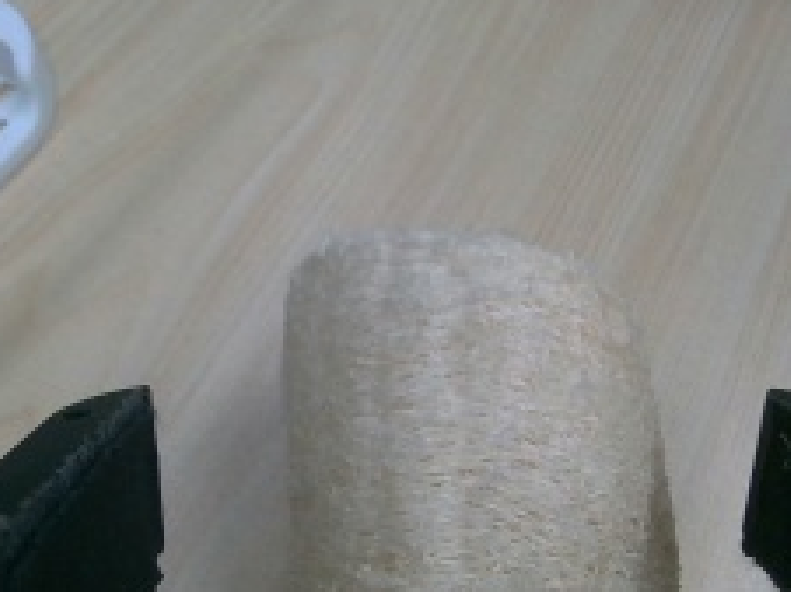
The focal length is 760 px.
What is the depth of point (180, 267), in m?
0.180
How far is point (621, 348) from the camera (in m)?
0.110
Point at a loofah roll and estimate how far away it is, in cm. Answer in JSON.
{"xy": [481, 523], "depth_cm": 9.2}
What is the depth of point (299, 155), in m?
0.197
